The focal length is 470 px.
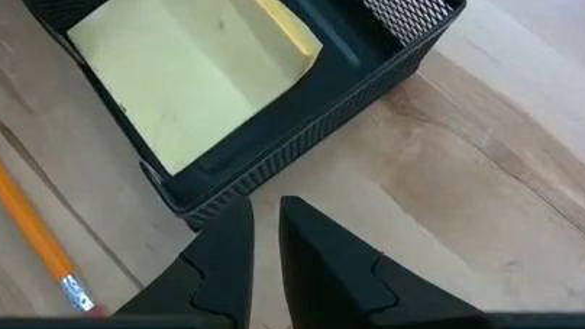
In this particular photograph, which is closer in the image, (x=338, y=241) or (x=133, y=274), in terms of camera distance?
(x=338, y=241)

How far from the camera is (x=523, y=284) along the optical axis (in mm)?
174

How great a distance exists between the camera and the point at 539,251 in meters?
0.177

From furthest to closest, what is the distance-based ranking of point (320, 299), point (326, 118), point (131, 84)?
point (131, 84), point (326, 118), point (320, 299)

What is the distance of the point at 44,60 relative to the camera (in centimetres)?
18.2

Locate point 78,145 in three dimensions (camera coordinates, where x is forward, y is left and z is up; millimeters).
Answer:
(175, 83, 7)

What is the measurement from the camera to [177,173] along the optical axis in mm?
171

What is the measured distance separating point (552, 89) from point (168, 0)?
0.152 metres

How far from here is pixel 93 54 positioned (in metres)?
0.179

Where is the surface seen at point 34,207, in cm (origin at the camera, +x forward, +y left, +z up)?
(16.9, 9.8, -1.7)

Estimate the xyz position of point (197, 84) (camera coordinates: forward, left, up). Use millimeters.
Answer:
(178, 37, 31)

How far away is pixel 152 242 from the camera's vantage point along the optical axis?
169 millimetres

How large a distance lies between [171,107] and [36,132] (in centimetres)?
5.6

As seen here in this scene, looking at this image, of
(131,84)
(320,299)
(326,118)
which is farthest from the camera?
(131,84)

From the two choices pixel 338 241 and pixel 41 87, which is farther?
pixel 41 87

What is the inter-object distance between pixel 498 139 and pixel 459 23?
0.159ft

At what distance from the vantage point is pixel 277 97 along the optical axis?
0.180 m

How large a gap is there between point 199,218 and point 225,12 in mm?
83

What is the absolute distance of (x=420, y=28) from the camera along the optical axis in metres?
0.164

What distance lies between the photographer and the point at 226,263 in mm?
72

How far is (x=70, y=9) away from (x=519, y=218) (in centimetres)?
18.4

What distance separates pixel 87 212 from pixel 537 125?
0.561 ft
